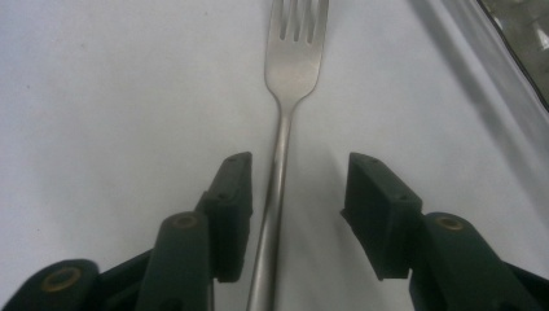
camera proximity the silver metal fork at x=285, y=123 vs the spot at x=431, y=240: the spot at x=431, y=240
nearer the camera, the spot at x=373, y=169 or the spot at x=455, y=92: the spot at x=373, y=169
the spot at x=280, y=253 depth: 11.8 cm
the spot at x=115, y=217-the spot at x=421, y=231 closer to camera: the spot at x=421, y=231
